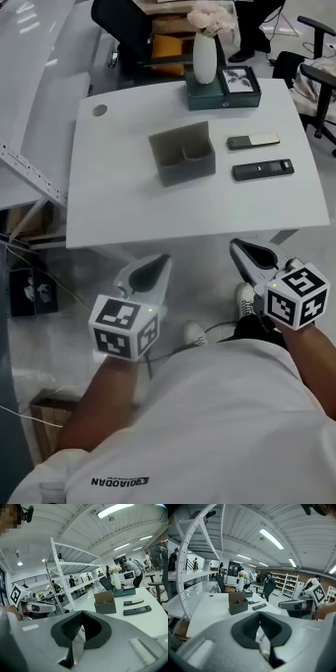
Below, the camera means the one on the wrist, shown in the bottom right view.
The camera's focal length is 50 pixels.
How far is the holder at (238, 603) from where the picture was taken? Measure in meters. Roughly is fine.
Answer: 0.38 m
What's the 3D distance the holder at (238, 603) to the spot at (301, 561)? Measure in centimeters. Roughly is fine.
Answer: 436 cm
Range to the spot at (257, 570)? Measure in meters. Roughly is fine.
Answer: 5.45 m
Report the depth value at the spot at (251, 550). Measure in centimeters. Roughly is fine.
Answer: 310 cm
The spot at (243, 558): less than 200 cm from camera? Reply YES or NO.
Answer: NO
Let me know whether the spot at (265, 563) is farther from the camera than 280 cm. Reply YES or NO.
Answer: YES
